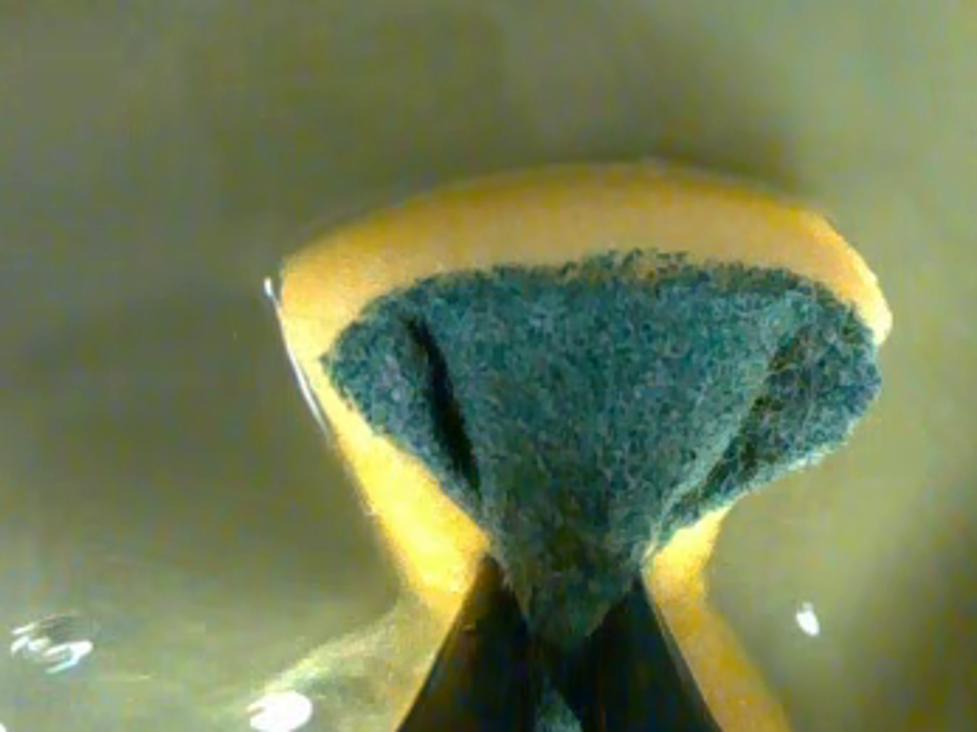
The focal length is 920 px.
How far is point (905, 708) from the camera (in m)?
0.115
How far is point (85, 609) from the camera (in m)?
0.090
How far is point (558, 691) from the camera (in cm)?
6.5
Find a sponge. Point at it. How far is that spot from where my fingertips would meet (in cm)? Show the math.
Where the fingertips would meet: at (559, 590), depth ≈ 9.5 cm
Sponge: at (587, 333), depth ≈ 8.6 cm
Forward = object depth - fingertip depth = 8.6 - 9.5 = -0.9 cm
Right of the fingertips ≈ 0.3 cm
Down from the fingertips ≈ -2.8 cm
Total distance = √(forward² + right² + down²) = √((-0.9)² + 0.3² + (-2.8)²) = 3.0 cm
